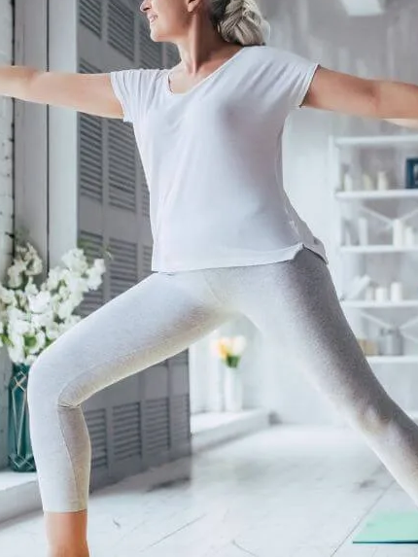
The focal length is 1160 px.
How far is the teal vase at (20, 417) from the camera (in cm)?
416.8
